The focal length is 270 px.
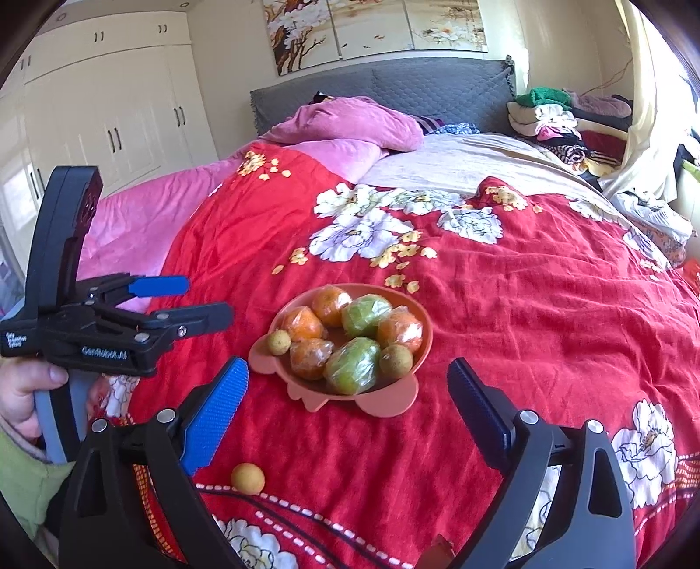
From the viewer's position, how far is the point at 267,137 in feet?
3.070

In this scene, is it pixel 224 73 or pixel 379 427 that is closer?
pixel 379 427

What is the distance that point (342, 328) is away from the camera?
0.260m

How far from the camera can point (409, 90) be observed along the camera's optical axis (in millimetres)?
1516

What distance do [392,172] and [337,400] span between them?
0.696 m

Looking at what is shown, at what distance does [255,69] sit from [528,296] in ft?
8.982

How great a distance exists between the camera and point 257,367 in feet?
0.751

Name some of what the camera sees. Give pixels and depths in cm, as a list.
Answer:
- pink bowl (393,398): 18.2 cm

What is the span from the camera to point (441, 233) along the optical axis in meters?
0.346

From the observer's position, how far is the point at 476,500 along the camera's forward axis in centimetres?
11.3

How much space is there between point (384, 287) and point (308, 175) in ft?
1.137

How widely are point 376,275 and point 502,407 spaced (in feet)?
0.819

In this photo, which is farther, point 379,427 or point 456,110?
point 456,110

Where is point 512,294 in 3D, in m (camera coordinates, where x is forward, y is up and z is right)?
(0.245, -0.007, 0.176)

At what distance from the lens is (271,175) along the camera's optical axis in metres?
0.469

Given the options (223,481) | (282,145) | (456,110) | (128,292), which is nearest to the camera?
(223,481)

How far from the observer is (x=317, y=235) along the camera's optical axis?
0.409 metres

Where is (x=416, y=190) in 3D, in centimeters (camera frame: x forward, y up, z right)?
(54.4, 21.3, 15.2)
